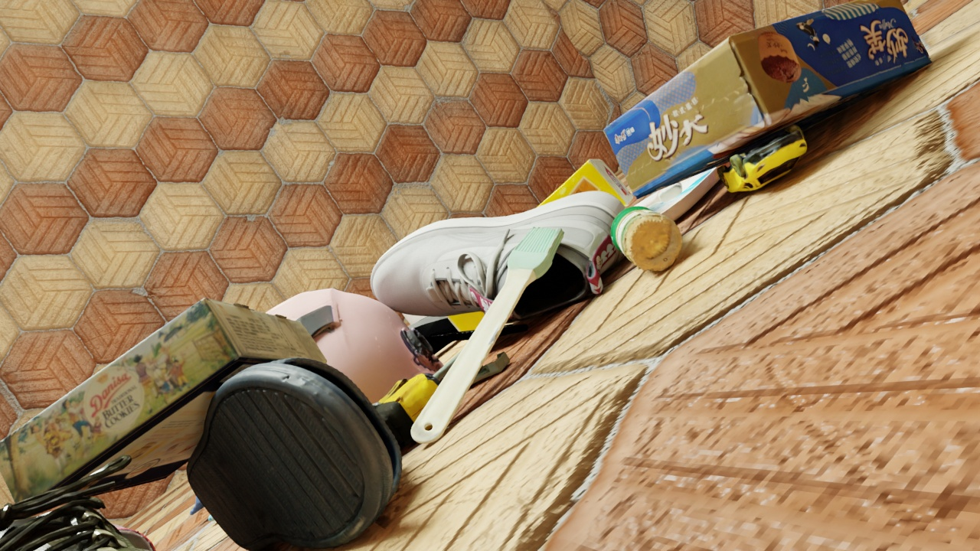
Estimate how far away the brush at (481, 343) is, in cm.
50.5
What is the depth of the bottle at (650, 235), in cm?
51.8
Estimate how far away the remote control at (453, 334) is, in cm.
65.4
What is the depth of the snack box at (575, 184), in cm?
78.2
